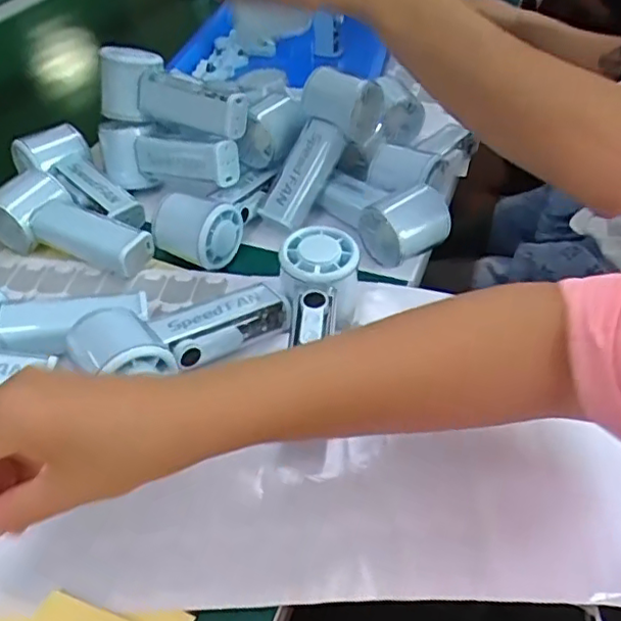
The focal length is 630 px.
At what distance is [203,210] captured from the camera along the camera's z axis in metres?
0.527

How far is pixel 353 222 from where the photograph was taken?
57.9cm

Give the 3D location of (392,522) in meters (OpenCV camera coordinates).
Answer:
(0.047, 0.122, 0.363)

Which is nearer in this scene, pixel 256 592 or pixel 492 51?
pixel 256 592

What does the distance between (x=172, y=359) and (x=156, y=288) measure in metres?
0.132

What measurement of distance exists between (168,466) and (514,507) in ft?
0.712

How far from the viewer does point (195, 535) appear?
0.365 meters

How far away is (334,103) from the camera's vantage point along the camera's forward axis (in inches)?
22.59

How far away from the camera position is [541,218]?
89.4 centimetres

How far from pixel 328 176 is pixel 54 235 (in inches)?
9.93

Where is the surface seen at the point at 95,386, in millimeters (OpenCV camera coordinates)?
(-99, 35, 291)

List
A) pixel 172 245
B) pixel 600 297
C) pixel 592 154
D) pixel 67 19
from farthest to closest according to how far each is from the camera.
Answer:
pixel 67 19 → pixel 172 245 → pixel 592 154 → pixel 600 297

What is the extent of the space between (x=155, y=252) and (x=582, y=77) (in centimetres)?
36.3

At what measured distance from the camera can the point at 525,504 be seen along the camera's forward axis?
1.274 ft

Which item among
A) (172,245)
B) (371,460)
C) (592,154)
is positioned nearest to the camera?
(371,460)

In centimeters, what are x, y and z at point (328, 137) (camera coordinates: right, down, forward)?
(1.6, -15.9, 57.9)

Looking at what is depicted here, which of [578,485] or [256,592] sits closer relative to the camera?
[256,592]

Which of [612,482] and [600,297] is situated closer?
[600,297]

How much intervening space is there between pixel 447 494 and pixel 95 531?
0.681ft

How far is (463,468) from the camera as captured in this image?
1.284 ft

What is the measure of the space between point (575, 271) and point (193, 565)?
1.928 ft

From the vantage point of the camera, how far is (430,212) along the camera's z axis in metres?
0.530

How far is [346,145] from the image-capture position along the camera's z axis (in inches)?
23.36
